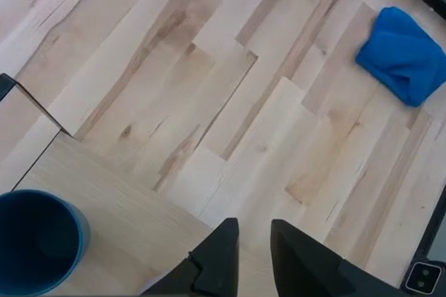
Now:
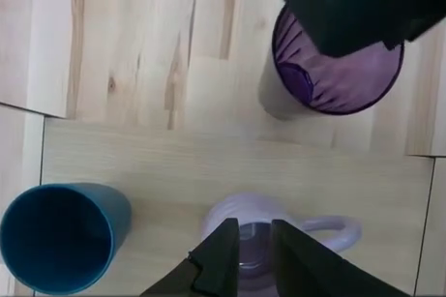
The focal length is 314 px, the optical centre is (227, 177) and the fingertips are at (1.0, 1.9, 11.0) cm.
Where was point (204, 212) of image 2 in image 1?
[149, 275]
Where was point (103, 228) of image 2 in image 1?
[67, 247]
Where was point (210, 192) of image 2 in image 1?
[162, 259]
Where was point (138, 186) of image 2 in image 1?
[104, 224]
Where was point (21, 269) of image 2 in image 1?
out of view
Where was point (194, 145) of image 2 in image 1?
[167, 213]
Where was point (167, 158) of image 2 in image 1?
[141, 212]
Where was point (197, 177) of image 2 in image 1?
[158, 242]
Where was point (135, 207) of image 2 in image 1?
[93, 242]
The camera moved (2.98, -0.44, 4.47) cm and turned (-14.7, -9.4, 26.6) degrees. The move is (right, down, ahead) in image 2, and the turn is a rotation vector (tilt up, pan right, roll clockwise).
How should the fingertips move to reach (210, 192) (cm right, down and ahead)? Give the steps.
Same point in image 1: (162, 259)
Lens distortion: small
Without the rotation = (162, 259) rotated by (14.7, 9.4, -26.6) degrees = (238, 186)
Disparity in x = 238 - 210 = 28 px
Pixels from centre = 238 - 227 = 11 px
Depth = (focal length × move right - pixels from centre × move ahead) / disparity = (314 × 2.98 - 11 × 4.47) / 28 = (935.72 - 49.17) / 28 = 886.55 / 28 = 31.7 cm
Right of the camera = (x - centre x) × depth / focal length = (210 - 227) × 31.7 / 314 = -1.7 cm
Down from the camera = (y - centre y) × depth / focal length = (192 - 177) × 31.7 / 314 = 1.5 cm
Offset = (right, down, depth) - fingertips = (-1.7, 1.5, 31.7) - (1.0, 1.9, 11.0) = (-2.7, -0.4, 20.7) cm
Between the fingers? no
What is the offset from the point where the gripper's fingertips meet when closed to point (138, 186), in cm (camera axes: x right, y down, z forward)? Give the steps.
Same point in image 1: (104, 224)
Lens distortion: small
Without the rotation = (104, 224) rotated by (14.7, 9.4, -26.6) degrees = (175, 181)
Disparity in x = 175 - 138 = 37 px
Pixels from centre = 175 - 227 = -52 px
Depth = (focal length × move right - pixels from centre × move ahead) / disparity = (314 × 2.98 - (-52) × 4.47) / 37 = (935.72 - (-232.44)) / 37 = 1168.16 / 37 = 31.6 cm
Right of the camera = (x - centre x) × depth / focal length = (138 - 227) × 31.6 / 314 = -9.0 cm
Down from the camera = (y - centre y) × depth / focal length = (186 - 177) × 31.6 / 314 = 0.9 cm
Offset = (right, down, depth) - fingertips = (-9.0, 0.9, 31.6) - (1.0, 1.9, 11.0) = (-10.0, -1.0, 20.6) cm
Between the fingers? no
